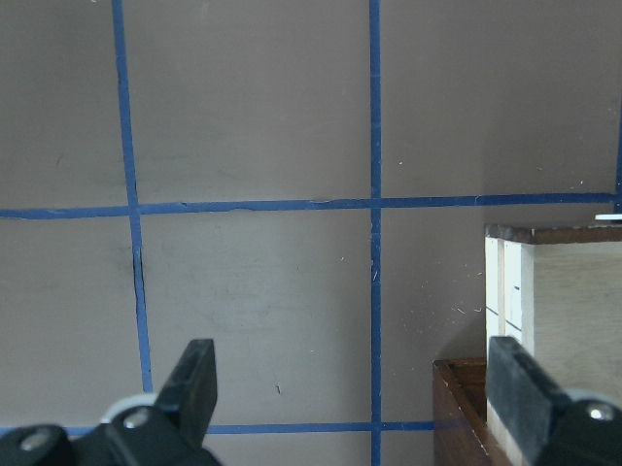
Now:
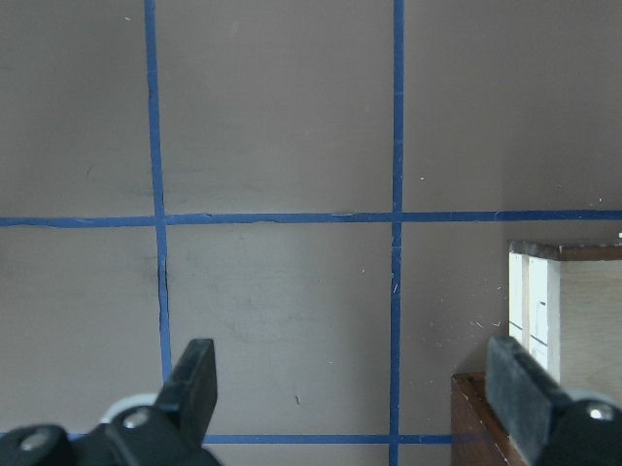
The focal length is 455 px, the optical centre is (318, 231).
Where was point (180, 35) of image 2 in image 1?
[149, 18]
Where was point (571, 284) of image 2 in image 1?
[548, 268]
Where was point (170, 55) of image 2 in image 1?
[139, 39]
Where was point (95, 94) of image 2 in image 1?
[63, 81]
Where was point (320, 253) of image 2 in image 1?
[298, 241]
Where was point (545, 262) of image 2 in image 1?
[519, 246]
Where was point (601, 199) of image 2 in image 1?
[582, 182]
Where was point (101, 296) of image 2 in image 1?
[76, 288]
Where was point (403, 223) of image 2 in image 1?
[382, 209]
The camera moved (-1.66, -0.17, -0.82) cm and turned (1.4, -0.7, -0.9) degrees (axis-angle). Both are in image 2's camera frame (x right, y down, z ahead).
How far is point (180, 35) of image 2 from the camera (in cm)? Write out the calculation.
Match in image 1: (149, 18)
Lens distortion: small
Without the rotation = (149, 18) rotated by (-1.4, 0.7, 0.9) degrees = (160, 30)
Disparity in x = 160 - 180 = -20 px
Pixels from centre = 160 - 318 = -158 px
Depth = (focal length * move right - pixels from centre * move ahead) / disparity = (455 * (-1.66) - (-158) * (-0.82)) / (-20) = (-755.3 - 129.56) / (-20) = -884.86 / (-20) = 44.2 cm
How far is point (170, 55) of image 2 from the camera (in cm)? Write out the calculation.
Match in image 1: (139, 39)
Lens distortion: small
Without the rotation = (139, 39) rotated by (-1.4, 0.7, 0.9) degrees = (150, 50)
Disparity in x = 150 - 170 = -20 px
Pixels from centre = 150 - 318 = -168 px
Depth = (focal length * move right - pixels from centre * move ahead) / disparity = (455 * (-1.66) - (-168) * (-0.82)) / (-20) = (-755.3 - 137.76) / (-20) = -893.06 / (-20) = 44.7 cm
